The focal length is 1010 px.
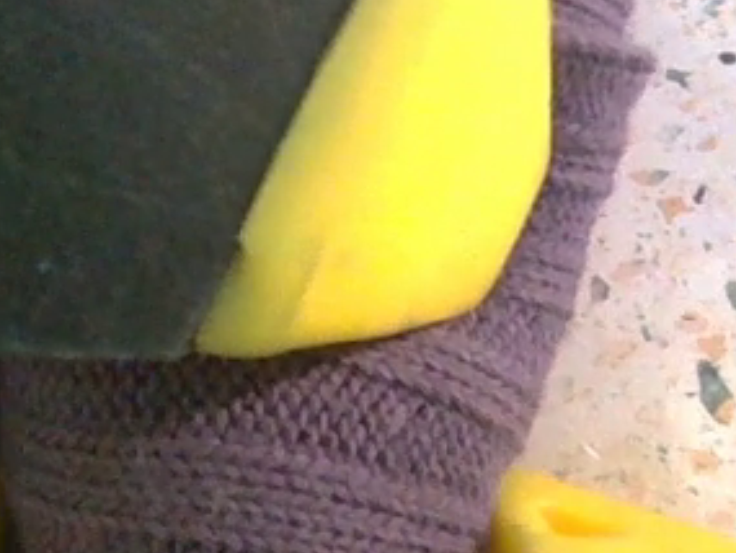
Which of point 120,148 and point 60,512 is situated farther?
point 60,512

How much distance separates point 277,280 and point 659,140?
6.2 cm

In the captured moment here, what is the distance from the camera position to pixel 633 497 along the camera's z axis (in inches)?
4.07

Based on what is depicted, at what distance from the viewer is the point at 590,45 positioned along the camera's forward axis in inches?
3.42

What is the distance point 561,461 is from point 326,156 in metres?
0.056

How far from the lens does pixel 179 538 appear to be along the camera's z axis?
69 millimetres

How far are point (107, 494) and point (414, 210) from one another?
2.9 centimetres

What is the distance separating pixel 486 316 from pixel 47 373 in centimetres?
3.5

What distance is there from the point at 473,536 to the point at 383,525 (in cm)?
1.0

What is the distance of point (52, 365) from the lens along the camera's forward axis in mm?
74

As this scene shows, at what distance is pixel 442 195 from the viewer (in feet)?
0.225

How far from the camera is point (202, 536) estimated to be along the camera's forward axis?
0.226 feet

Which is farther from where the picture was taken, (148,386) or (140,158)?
(148,386)

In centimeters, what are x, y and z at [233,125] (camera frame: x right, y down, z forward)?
(-0.7, -0.8, 5.5)

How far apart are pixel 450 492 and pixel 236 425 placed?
1.8cm

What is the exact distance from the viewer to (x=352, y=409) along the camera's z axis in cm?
7.3

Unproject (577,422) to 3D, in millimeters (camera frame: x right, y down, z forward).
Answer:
(20, 14, 105)

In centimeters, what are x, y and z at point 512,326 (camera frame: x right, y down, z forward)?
(1.2, 0.4, 8.5)

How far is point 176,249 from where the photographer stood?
5.5 cm

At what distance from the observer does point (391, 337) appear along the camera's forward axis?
76mm
